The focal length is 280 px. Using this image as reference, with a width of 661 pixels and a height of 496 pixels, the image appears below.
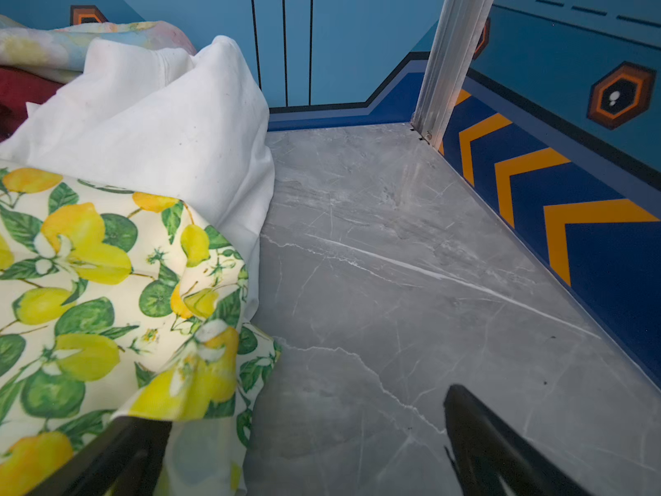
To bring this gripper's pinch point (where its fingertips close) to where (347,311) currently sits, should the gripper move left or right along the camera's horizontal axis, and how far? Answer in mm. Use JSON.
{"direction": "right", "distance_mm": 21}

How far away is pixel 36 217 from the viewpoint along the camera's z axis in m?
0.112

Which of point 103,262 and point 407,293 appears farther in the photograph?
point 407,293

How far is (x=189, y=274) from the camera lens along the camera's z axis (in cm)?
13.6

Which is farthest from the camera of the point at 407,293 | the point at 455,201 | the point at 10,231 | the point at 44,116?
the point at 455,201

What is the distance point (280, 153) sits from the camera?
0.353 m

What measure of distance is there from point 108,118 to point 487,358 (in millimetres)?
284

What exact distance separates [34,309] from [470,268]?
28.9 cm

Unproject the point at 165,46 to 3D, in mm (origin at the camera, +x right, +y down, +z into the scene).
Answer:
(-168, -192, 265)

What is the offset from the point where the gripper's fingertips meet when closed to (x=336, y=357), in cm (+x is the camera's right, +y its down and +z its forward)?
(1.2, 2.0, 9.2)

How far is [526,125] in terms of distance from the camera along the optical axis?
0.329 m

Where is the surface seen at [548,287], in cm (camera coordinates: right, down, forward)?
(17.8, 3.0, 24.6)

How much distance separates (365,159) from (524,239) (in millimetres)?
210

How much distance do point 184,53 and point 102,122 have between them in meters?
0.093

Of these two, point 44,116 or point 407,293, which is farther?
point 407,293

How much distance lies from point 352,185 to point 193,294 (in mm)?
222

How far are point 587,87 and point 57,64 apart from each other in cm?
45.4

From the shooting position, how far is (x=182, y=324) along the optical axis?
138mm

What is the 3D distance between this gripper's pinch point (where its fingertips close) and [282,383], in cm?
8.6

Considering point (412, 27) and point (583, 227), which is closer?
point (583, 227)

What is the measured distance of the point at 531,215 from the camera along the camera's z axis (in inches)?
13.34

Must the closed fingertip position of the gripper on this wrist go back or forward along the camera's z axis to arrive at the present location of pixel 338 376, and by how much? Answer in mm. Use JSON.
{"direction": "forward", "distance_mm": 84}

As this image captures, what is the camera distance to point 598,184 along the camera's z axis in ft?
0.890

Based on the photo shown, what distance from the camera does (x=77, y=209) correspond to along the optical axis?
119 mm

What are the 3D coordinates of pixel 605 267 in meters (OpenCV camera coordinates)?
(0.249, 0.016, 0.277)

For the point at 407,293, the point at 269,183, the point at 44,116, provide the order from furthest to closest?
the point at 269,183 > the point at 407,293 > the point at 44,116

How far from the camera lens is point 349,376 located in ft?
0.592
